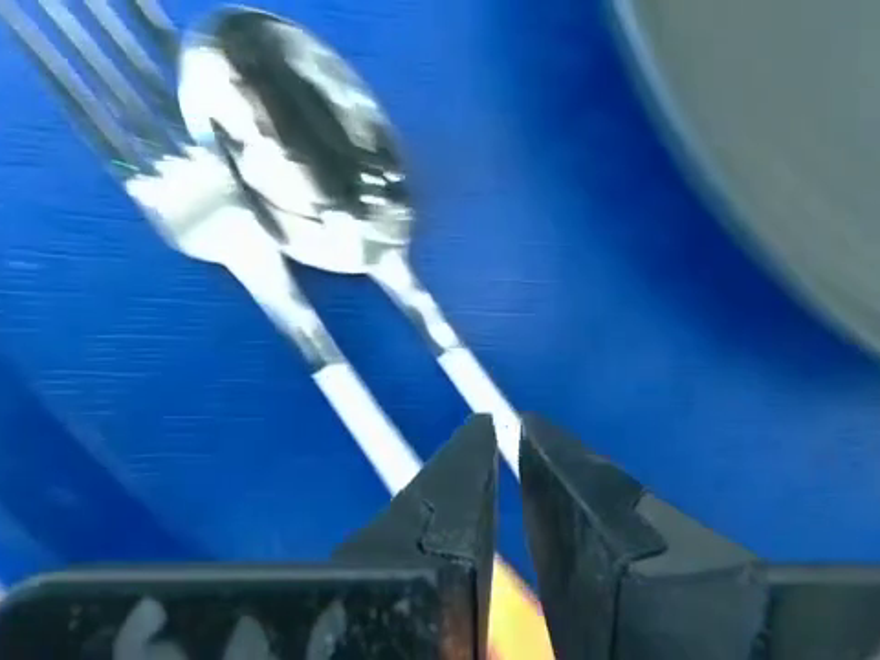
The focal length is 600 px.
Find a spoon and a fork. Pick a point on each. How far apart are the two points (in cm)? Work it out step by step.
Spoon: pixel (279, 109), depth ≈ 11.9 cm
Fork: pixel (178, 180), depth ≈ 11.7 cm
Gap across the image ≈ 2.5 cm
Depth gap = 11.9 - 11.7 = 0.2 cm
Distance = √(gap across the image² + depth gap²) = √(2.5² + 0.2²) = 2.5 cm
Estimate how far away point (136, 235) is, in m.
0.118
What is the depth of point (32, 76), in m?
0.115
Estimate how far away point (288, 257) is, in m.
0.124
